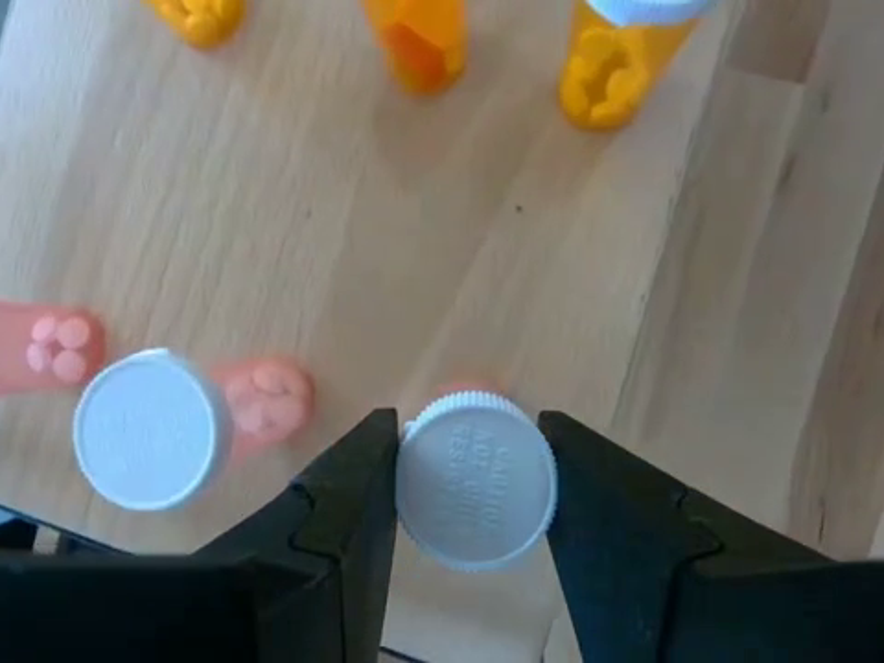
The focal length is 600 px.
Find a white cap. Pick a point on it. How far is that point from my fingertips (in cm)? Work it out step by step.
Where the fingertips would meet: pixel (479, 440), depth ~ 11.0 cm
White cap: pixel (476, 468), depth ~ 9.1 cm
Ahead = object depth - fingertip depth = 9.1 - 11.0 = -1.9 cm
Right of the fingertips ~ -0.2 cm
Down from the fingertips ~ 0.1 cm
Distance = sqrt(ahead**2 + right**2 + down**2) = sqrt((-1.9)**2 + (-0.2)**2 + 0.1**2) = 1.9 cm
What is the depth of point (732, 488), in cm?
28.4
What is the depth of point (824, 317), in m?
0.278
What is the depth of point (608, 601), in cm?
7.6
